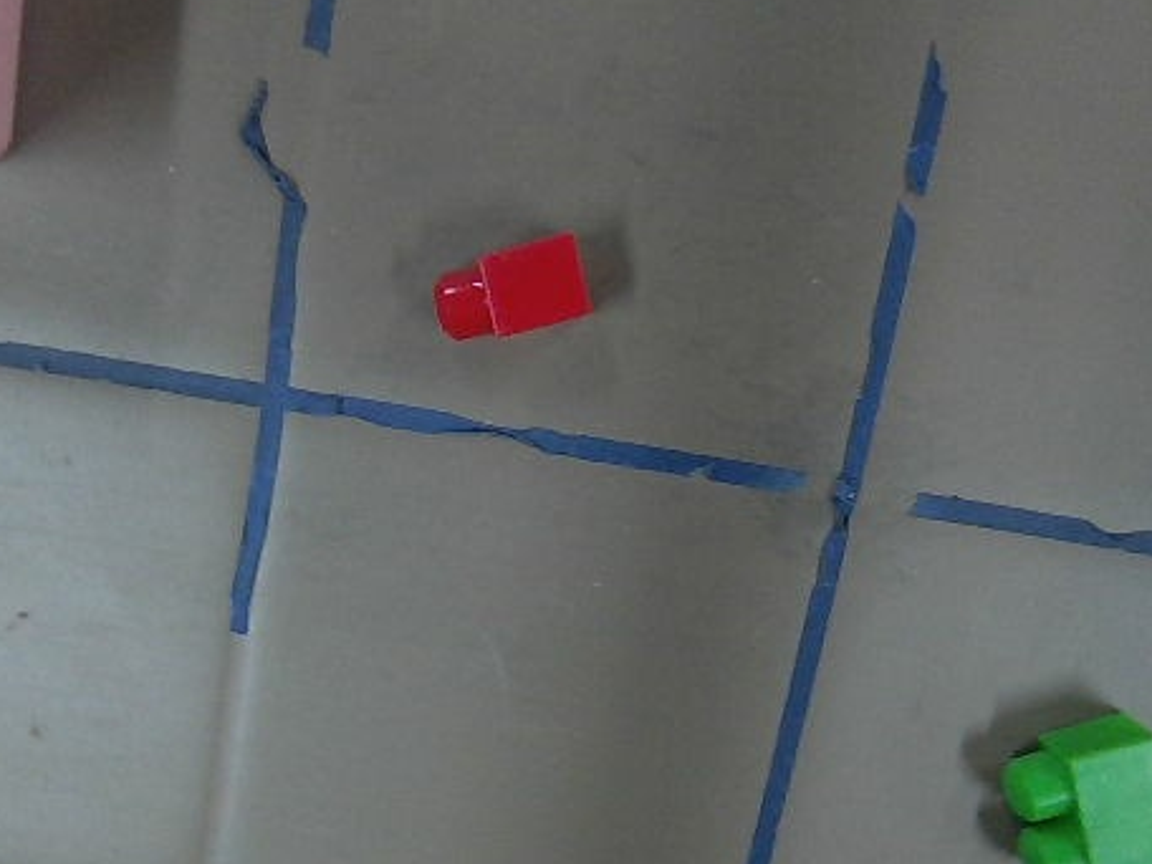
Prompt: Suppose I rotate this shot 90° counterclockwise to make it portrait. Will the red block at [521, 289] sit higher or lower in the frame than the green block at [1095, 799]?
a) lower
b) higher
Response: a)

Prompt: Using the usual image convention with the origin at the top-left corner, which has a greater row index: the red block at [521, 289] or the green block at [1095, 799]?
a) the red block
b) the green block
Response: b)

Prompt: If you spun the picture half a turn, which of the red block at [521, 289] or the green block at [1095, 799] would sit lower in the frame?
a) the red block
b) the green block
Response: a)

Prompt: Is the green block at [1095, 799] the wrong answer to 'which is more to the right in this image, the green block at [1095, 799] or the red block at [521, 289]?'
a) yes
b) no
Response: b)

